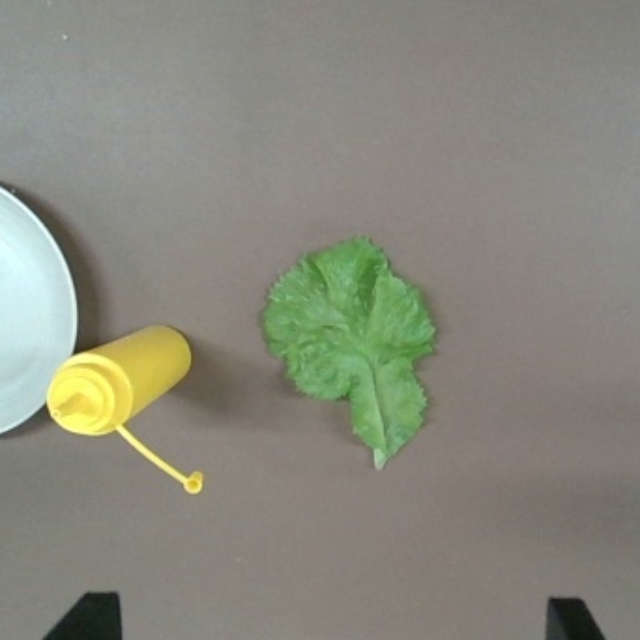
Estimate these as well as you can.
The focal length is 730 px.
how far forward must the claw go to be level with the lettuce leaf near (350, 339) Approx. 369 mm.
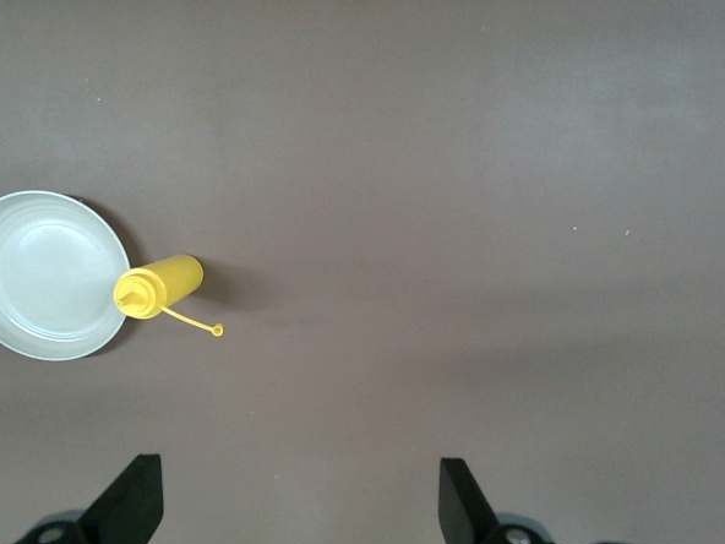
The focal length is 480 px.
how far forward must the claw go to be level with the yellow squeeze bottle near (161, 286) Approx. 282 mm.
